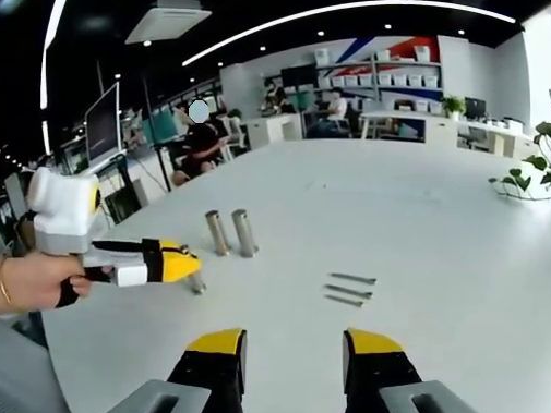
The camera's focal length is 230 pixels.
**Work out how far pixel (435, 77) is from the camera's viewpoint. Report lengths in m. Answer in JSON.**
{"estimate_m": 3.47}

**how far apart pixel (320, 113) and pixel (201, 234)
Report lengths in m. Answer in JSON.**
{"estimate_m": 4.49}

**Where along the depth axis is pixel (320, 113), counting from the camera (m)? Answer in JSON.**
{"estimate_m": 4.32}

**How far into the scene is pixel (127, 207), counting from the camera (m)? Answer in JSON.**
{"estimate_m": 2.15}

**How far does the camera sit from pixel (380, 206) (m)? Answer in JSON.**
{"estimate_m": 0.38}

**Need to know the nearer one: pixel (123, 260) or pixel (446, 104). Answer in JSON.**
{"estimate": "pixel (123, 260)"}

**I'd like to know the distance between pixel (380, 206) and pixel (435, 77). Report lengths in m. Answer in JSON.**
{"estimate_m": 5.26}

